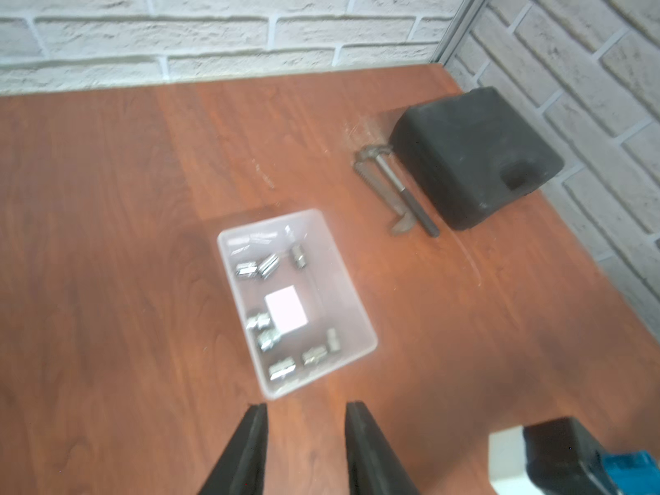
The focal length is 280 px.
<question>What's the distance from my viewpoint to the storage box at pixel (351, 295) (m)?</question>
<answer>0.277 metres</answer>
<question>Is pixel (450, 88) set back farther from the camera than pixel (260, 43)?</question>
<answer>Yes</answer>
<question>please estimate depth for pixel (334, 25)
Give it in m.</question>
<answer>0.519 metres</answer>
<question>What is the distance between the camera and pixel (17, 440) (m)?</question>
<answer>0.207 metres</answer>
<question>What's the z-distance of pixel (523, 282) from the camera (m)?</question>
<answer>0.450 metres</answer>
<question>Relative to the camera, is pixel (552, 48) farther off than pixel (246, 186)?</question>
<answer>Yes</answer>
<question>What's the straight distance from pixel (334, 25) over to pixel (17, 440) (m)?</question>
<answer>0.672 metres</answer>
